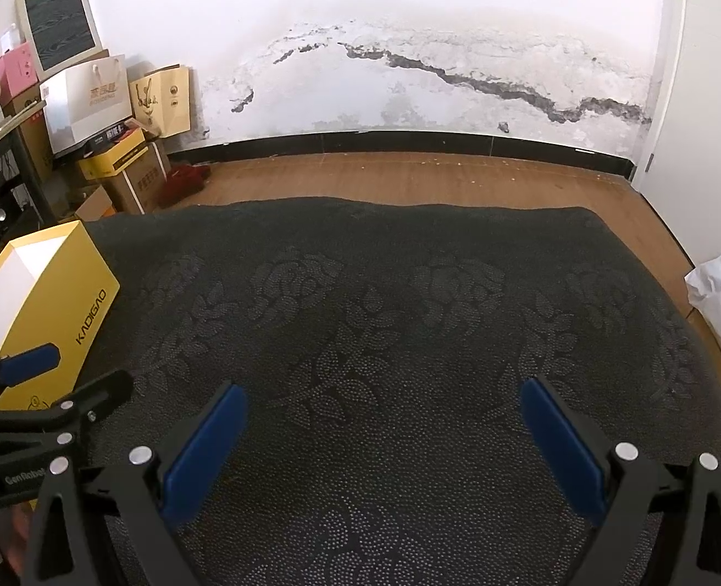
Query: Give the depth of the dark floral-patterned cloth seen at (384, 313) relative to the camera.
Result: Roughly 29.9 centimeters
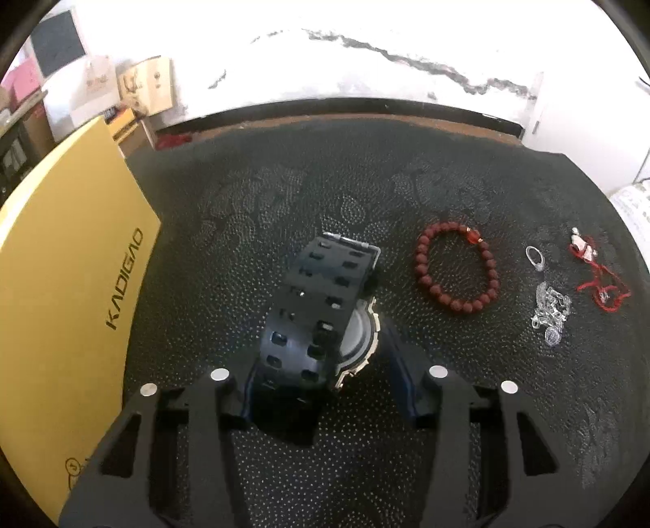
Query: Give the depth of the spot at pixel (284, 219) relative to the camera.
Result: Roughly 17.9 centimeters
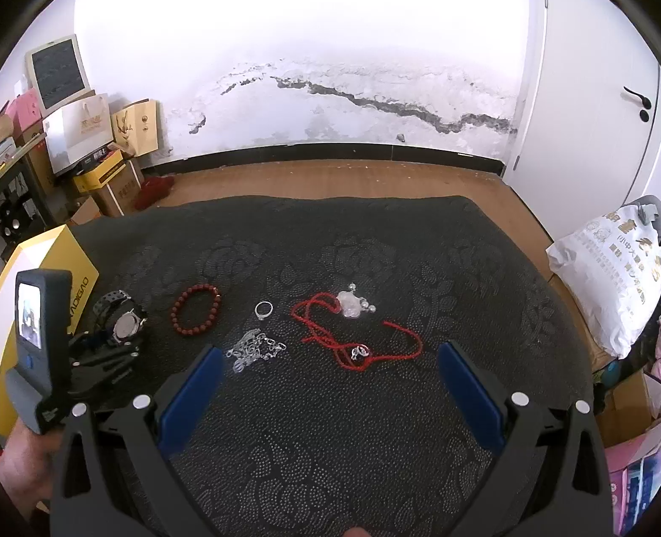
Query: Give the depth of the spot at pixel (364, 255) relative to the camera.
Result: Roughly 31.6 centimeters
